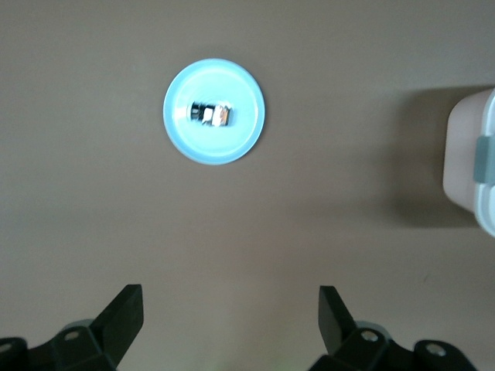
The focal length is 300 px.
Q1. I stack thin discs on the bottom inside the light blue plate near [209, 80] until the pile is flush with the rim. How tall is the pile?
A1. 1 cm

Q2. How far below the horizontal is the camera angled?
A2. 79°

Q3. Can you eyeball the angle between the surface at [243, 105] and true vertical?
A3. 87°

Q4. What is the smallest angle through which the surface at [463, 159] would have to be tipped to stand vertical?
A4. 10°

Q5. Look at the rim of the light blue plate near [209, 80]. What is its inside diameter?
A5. 17 cm

